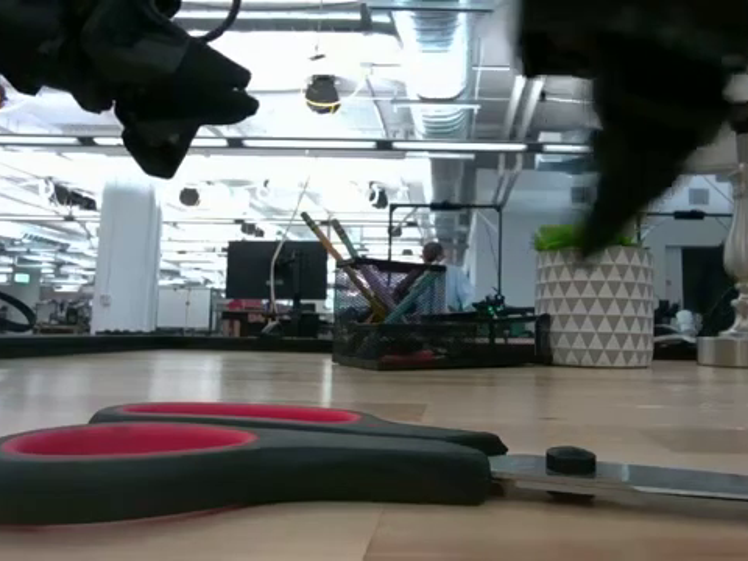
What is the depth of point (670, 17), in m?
0.22
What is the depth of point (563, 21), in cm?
23.4
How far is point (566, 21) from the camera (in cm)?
23.4
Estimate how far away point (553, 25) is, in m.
0.24
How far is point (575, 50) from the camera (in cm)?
25.8
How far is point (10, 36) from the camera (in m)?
0.29
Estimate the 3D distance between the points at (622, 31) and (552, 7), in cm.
3.5
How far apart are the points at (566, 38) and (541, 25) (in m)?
0.01
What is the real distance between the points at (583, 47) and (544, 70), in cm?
2.9
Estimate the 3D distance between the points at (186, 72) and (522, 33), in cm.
19.0
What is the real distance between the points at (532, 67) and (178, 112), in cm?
22.1
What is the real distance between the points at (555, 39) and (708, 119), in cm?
9.1
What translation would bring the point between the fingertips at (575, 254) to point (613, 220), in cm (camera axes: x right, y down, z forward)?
1.2, -1.4, -1.8
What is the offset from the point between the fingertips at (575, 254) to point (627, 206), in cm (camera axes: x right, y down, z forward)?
1.7, -2.0, -2.1
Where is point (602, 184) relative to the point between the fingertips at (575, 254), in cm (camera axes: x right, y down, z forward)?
0.7, -3.0, -1.9
